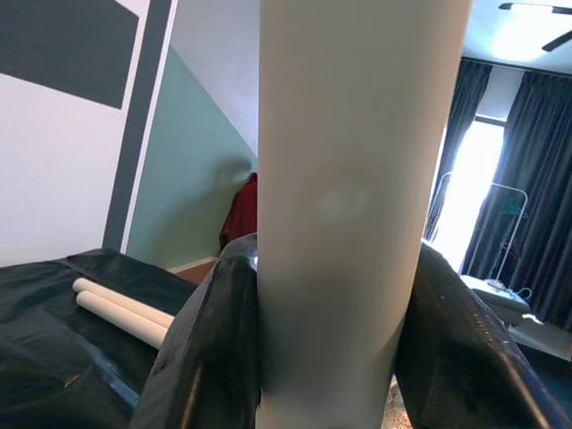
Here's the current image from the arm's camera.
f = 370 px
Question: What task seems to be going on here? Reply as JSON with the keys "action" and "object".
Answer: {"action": "holding or gripping", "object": "white cylinder"}

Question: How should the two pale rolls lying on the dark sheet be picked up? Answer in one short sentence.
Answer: Grip one roll at a time around its middle, gently enough not to dent it.

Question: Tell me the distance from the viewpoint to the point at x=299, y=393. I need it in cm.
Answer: approximately 7.0 centimetres

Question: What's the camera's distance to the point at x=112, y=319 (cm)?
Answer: approximately 61.4 centimetres

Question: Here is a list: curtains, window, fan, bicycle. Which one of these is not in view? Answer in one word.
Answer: Bicycle

